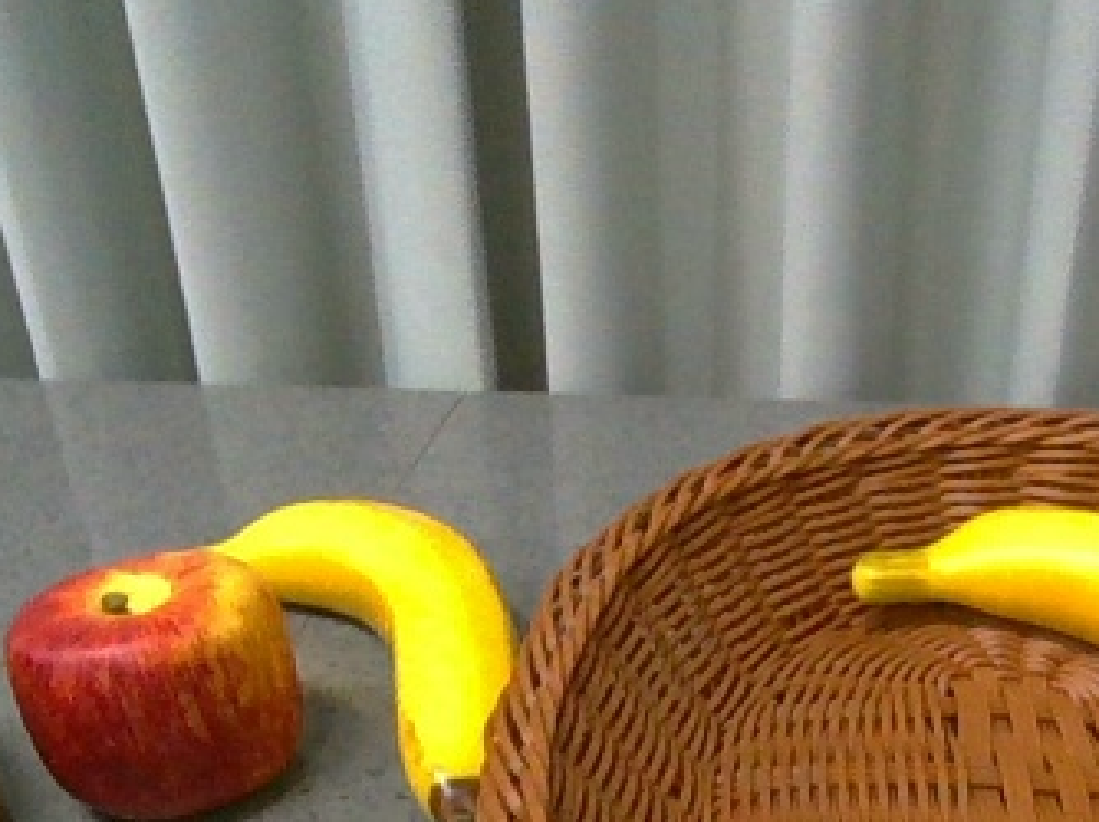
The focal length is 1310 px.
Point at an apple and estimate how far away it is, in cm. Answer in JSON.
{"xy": [149, 665], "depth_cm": 32.8}
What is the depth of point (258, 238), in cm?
63.3
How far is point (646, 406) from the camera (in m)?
0.628
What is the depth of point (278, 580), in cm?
43.8
